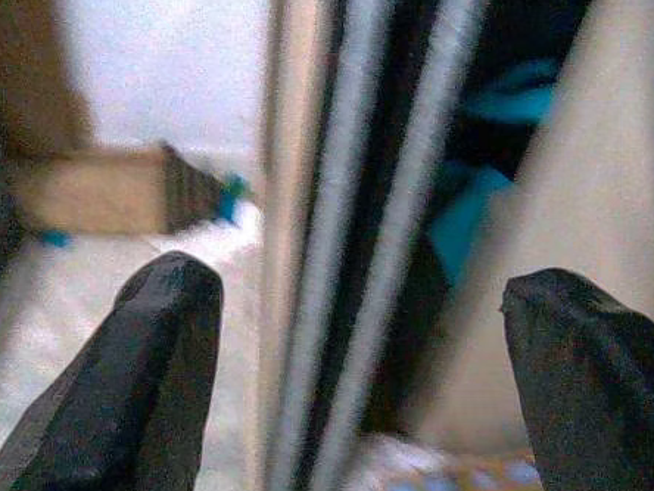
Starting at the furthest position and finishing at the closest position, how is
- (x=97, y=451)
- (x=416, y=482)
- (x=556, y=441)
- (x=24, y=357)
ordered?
(x=24, y=357) > (x=416, y=482) > (x=556, y=441) > (x=97, y=451)

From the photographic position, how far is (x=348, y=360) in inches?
13.22

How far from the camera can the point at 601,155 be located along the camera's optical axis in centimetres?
36.7

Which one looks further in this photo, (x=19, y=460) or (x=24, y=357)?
(x=24, y=357)

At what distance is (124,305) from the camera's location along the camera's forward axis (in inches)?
3.06

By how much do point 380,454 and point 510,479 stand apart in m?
0.119

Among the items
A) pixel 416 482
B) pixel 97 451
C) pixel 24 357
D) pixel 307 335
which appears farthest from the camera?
pixel 24 357

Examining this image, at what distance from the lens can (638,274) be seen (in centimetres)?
43.3

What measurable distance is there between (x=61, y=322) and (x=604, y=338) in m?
1.075

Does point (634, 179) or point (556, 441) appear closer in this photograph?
point (556, 441)

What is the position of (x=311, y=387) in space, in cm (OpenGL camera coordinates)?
(-1.0, -8.7, -36.3)

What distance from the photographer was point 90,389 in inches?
2.47

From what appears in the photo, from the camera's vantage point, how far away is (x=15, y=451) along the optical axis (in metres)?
0.059

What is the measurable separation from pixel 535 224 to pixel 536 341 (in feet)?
1.091

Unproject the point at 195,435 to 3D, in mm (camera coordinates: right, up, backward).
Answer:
(-18, -26, -82)

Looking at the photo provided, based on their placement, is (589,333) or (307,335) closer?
(589,333)

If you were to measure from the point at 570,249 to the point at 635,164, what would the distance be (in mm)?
71

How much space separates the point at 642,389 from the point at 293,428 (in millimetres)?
353

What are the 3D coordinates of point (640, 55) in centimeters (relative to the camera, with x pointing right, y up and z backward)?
(16.8, 10.2, -32.6)

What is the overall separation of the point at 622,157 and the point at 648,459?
13.65 inches

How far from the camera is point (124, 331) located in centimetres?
7.1

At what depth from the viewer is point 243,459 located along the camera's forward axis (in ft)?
2.872

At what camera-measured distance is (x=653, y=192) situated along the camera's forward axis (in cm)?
38.5
